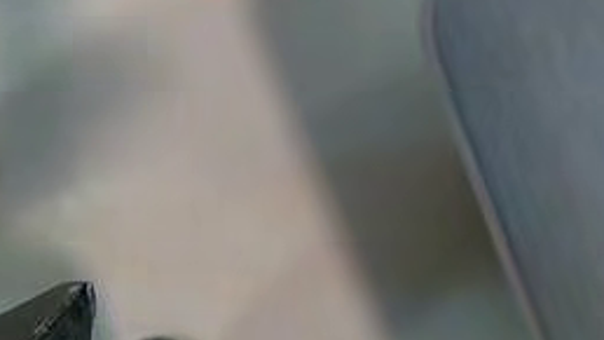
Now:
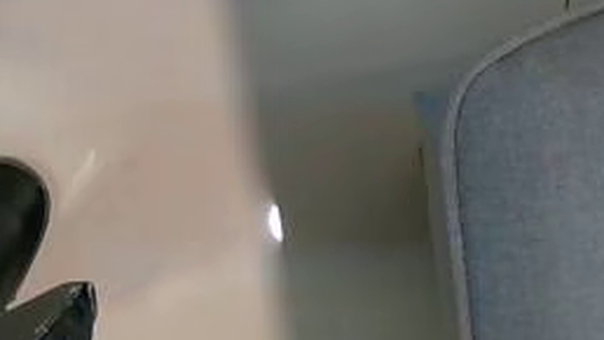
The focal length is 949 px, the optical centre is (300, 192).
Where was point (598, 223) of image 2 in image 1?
[602, 96]
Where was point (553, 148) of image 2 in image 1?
[535, 32]
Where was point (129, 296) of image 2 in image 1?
[228, 339]
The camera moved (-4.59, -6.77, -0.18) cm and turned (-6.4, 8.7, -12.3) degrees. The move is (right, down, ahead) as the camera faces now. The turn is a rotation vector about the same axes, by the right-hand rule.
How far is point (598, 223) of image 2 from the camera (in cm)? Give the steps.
In image 1: (602, 96)
Lens distortion: small
With the camera's turn undone = (602, 96) rotated by (6.4, -8.7, 12.3) degrees = (478, 44)
Disparity in y = 44 - 223 = -179 px
Pixels from centre = 44 - 192 = -148 px
Depth = (focal length × move down - pixels from centre × move ahead) / disparity = (949 × (-6.77) - (-148) × (-0.18)) / (-179) = (-6424.73 - 26.64) / (-179) = -6451.37 / (-179) = 36.0 cm
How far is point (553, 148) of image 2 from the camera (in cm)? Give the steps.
In image 1: (535, 32)
Lens distortion: small
With the camera's turn undone = (535, 32) rotated by (6.4, -8.7, 12.3) degrees = (430, -34)
Disparity in y = -34 - 148 = -182 px
Pixels from centre = -34 - 192 = -226 px
Depth = (focal length × move down - pixels from centre × move ahead) / disparity = (949 × (-6.77) - (-226) × (-0.18)) / (-182) = (-6424.73 - 40.68) / (-182) = -6465.41 / (-182) = 35.5 cm
